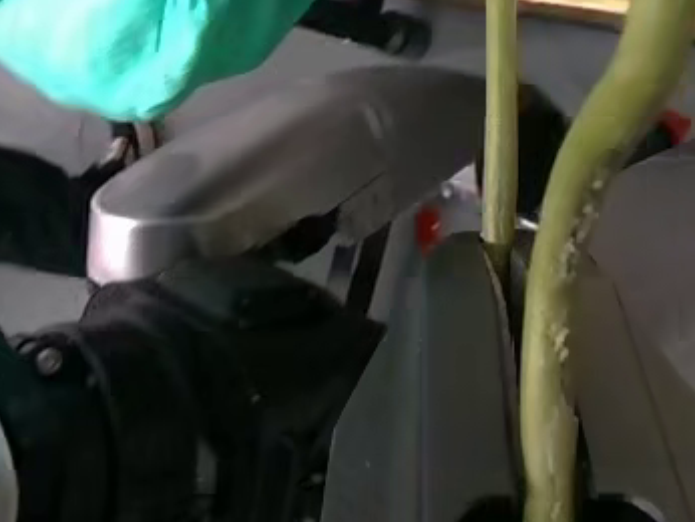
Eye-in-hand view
<question>The spot at pixel (229, 237) is how far from the camera in metres? Tell me briefly.</question>
<answer>The scene depth at the spot at pixel (229, 237) is 0.416m.</answer>
<question>Say the depth of the spot at pixel (444, 326). Report lengths in metres. Use a full sentence.</question>
<answer>In camera coordinates, the spot at pixel (444, 326) has a depth of 0.073m.</answer>
<question>What is the direct line distance between the spot at pixel (157, 19) and the spot at pixel (242, 205) in metres? Use a full sentence.</question>
<answer>From the spot at pixel (157, 19) to the spot at pixel (242, 205) it is 0.235m.</answer>
<question>What's the distance from my viewpoint to the spot at pixel (376, 416) in metres? Use a full sentence.</question>
<answer>From where the picture was taken, the spot at pixel (376, 416) is about 0.068m away.</answer>
